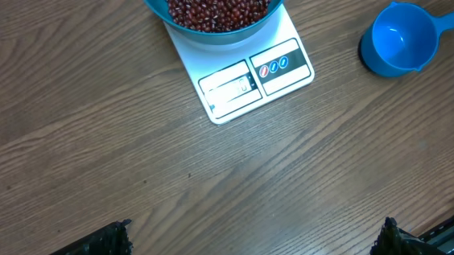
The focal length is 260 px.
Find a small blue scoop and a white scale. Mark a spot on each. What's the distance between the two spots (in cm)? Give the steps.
Small blue scoop: pixel (400, 39), depth ≈ 36.4 cm
White scale: pixel (245, 72), depth ≈ 33.8 cm
Gap in the image plane ≈ 22.4 cm
Depth gap = 36.4 - 33.8 = 2.6 cm
Distance = √(gap in the image plane² + depth gap²) = √(22.4² + 2.6²) = 22.6 cm
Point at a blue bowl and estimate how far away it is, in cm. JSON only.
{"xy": [229, 37], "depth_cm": 27.2}
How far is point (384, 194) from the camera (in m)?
0.36
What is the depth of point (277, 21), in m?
0.34
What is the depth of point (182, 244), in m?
0.34
